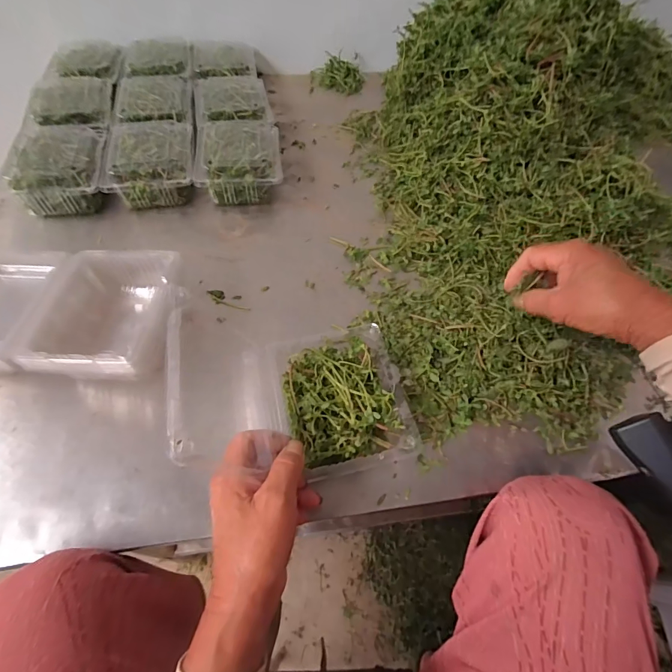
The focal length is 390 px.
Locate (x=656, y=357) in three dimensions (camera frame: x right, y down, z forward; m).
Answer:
(0.223, 0.015, 0.271)

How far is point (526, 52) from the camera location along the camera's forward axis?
1.754 feet

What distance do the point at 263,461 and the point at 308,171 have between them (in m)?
0.463

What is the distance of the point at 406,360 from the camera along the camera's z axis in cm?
41.7

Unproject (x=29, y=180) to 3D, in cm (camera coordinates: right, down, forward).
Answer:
(-37.0, -18.8, 46.8)

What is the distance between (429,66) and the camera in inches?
25.70

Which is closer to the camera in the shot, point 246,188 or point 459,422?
point 459,422

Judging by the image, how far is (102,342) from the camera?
39.7 centimetres

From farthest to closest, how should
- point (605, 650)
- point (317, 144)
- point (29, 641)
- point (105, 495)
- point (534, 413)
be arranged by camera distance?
point (317, 144)
point (534, 413)
point (105, 495)
point (605, 650)
point (29, 641)

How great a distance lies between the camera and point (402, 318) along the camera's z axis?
445 millimetres

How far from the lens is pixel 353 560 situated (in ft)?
3.281

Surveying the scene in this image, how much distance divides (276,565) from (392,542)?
0.867 metres

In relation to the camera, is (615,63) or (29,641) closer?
(29,641)

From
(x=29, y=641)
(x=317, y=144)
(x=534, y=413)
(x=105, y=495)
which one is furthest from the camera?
(x=317, y=144)

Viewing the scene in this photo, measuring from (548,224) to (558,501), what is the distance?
0.366 metres

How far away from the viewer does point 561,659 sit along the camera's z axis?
0.260 metres

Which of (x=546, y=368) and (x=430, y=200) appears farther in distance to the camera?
(x=430, y=200)

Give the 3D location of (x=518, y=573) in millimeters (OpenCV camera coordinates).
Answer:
(132, 172, 281)

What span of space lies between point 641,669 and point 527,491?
0.124 metres

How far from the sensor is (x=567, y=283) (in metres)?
0.316

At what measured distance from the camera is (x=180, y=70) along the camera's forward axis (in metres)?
0.638

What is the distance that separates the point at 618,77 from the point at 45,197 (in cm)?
89.9

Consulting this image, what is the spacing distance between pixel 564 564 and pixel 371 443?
0.517 ft
